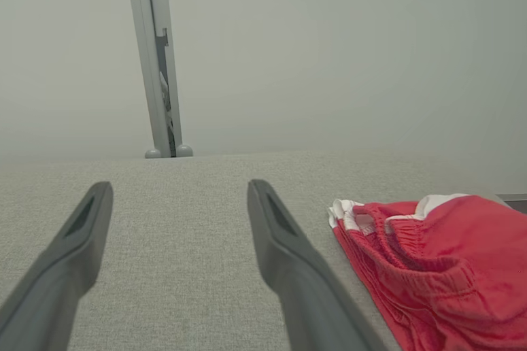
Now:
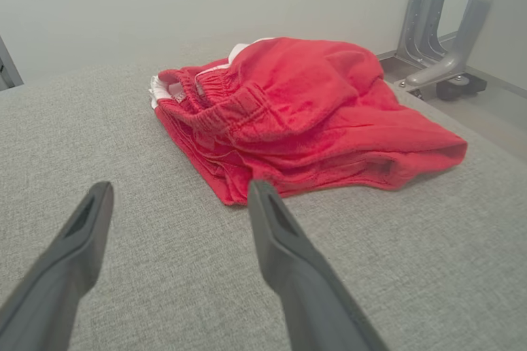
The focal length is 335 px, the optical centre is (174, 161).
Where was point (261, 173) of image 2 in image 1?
[453, 344]
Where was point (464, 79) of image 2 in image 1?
out of view
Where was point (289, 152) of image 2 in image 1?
[483, 329]
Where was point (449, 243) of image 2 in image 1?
out of view
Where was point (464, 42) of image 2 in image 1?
out of view
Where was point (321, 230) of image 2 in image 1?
out of view
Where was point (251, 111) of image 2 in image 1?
[460, 288]
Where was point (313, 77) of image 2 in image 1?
[513, 260]
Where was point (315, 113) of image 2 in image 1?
[518, 304]
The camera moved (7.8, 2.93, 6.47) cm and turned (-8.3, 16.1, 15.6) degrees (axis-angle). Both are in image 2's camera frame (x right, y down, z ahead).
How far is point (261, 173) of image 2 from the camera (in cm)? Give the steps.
In image 1: (453, 344)
Lens distortion: too large to triangulate
Depth by eye ~ 17.9 cm
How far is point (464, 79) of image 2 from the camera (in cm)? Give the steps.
In image 1: out of view, so can't triangulate
Depth by eye ~ 78.3 cm
